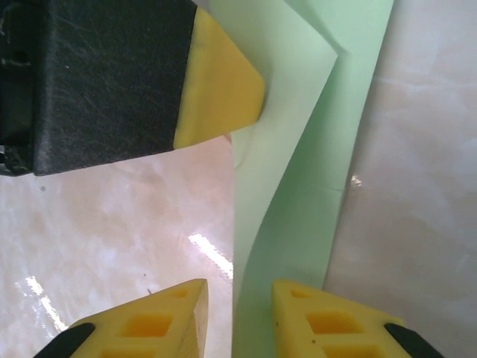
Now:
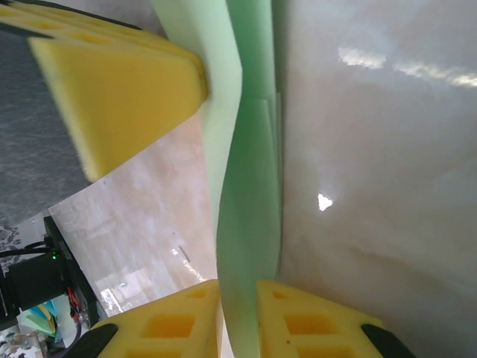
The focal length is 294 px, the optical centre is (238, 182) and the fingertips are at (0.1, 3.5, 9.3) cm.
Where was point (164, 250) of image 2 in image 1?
[118, 289]
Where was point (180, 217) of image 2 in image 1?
[162, 261]
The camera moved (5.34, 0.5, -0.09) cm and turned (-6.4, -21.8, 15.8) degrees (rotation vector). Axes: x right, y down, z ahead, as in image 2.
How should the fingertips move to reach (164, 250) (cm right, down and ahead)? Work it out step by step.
In image 1: (118, 289)
Lens distortion: small
With the camera's turn undone = (118, 289) rotated by (6.4, 21.8, -15.8) degrees = (262, 259)
Shift in x = 262 - 164 = 98 px
Pixels from centre = 262 - 238 = 24 px
Depth = (focal length · move right - pixels from centre · move ahead) / shift = (294 · 5.34 - 24 · (-0.09)) / 98 = (1569.96 - (-2.16)) / 98 = 1572.12 / 98 = 16.0 cm
Right of the camera = (x - centre x) · depth / focal length = (164 - 238) · 16.0 / 294 = -4.0 cm
Down from the camera = (y - centre y) · depth / focal length = (250 - 182) · 16.0 / 294 = 3.7 cm
Offset = (right, down, depth) - fingertips = (-4.0, 3.7, 16.0) - (0.1, 3.5, 9.3) = (-4.1, 0.2, 6.7) cm
Would the fingertips close on that exact spot? no
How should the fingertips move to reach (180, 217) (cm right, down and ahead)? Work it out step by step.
In image 1: (162, 261)
Lens distortion: small
With the camera's turn undone = (162, 261) rotated by (6.4, 21.8, -15.8) degrees = (294, 228)
Shift in x = 294 - 180 = 114 px
Pixels from centre = 294 - 238 = 56 px
Depth = (focal length · move right - pixels from centre · move ahead) / shift = (294 · 5.34 - 56 · (-0.09)) / 114 = (1569.96 - (-5.04)) / 114 = 1575 / 114 = 13.8 cm
Right of the camera = (x - centre x) · depth / focal length = (180 - 238) · 13.8 / 294 = -2.7 cm
Down from the camera = (y - centre y) · depth / focal length = (217 - 182) · 13.8 / 294 = 1.6 cm
Offset = (right, down, depth) - fingertips = (-2.7, 1.6, 13.8) - (0.1, 3.5, 9.3) = (-2.8, -1.9, 4.5) cm
Would the fingertips close on that exact spot? no
